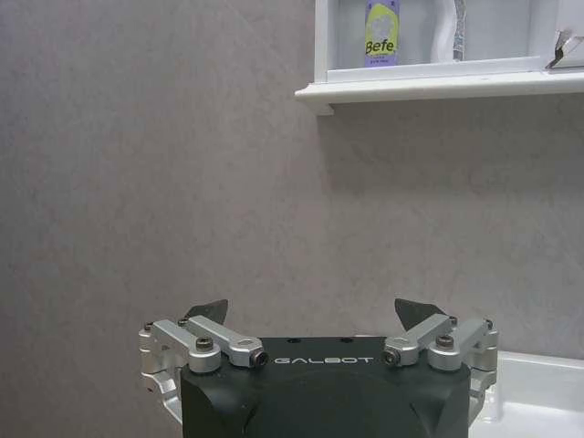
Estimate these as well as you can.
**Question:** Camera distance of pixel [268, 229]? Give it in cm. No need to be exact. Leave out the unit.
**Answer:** 64

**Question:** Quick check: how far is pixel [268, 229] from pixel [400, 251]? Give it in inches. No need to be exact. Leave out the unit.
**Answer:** 9

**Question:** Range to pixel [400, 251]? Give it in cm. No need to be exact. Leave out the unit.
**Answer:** 58

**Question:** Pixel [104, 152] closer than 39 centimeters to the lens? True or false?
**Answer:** false

